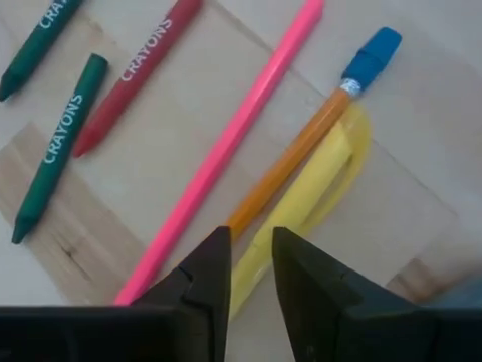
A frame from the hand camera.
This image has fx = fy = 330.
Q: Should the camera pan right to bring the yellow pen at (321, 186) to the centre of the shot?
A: yes
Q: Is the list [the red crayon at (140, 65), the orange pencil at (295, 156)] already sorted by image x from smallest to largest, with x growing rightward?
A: yes
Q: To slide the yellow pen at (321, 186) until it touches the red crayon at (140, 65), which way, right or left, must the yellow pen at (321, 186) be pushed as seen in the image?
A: left
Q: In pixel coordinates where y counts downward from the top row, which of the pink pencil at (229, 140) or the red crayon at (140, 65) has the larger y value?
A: the pink pencil
